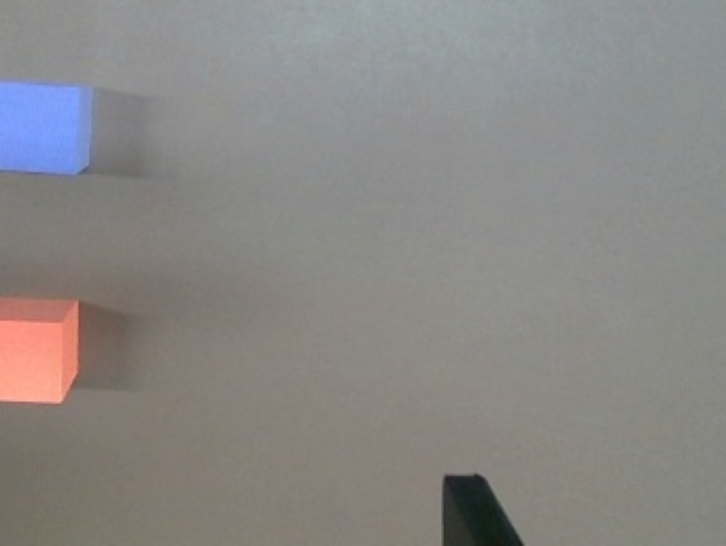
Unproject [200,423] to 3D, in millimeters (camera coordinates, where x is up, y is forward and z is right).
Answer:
(-120, 662, -131)

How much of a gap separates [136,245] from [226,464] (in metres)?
0.194

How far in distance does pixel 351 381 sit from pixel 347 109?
216 millimetres

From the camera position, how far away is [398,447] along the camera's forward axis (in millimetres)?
691

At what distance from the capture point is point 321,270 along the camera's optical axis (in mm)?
643

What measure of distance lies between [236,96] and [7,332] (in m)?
0.238

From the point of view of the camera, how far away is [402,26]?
1.979 ft

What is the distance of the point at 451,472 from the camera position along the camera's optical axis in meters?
0.703

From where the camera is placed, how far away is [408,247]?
64.8 cm

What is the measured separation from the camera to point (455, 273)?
2.162 ft

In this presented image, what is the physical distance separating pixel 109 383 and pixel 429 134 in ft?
1.039

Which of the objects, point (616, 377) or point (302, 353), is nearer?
point (302, 353)

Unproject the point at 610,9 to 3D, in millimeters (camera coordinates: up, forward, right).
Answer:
(197, 623, 183)

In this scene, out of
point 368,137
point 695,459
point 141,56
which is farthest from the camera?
point 695,459

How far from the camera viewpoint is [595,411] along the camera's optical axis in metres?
0.707

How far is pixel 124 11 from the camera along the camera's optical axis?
22.43 inches

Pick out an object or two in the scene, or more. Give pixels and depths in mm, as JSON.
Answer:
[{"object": "purple block", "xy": [37, 128], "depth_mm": 527}]

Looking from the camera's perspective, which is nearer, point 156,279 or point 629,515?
point 156,279
